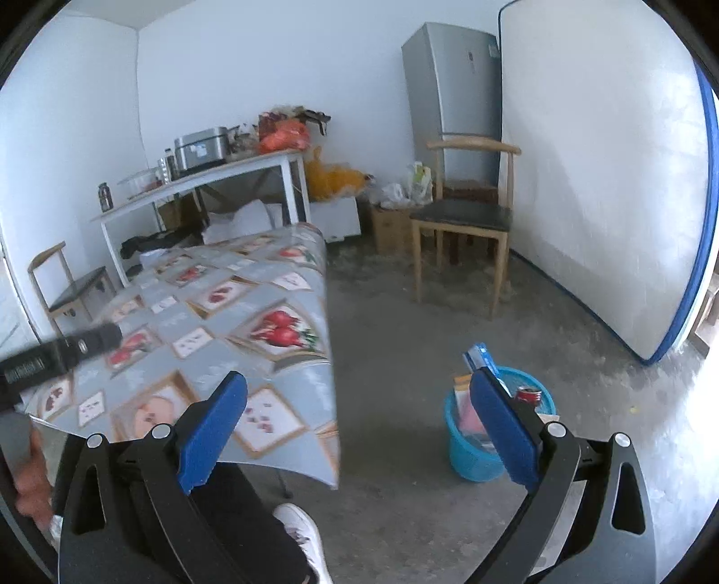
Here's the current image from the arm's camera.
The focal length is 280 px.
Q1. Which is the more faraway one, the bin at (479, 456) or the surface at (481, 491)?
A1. The surface at (481, 491) is further.

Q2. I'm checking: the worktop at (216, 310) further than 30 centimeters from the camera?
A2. Yes.

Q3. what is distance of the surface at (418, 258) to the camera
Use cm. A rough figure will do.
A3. It's about 115 centimeters away.

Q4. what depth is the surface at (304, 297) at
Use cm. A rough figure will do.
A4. Maybe 46 centimeters.

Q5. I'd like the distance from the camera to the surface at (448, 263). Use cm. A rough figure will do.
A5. Close to 155 centimeters.

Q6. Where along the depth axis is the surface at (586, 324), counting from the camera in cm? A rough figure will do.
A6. It's about 92 centimeters away.

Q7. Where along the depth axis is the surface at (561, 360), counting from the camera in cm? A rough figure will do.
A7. Around 80 centimeters.

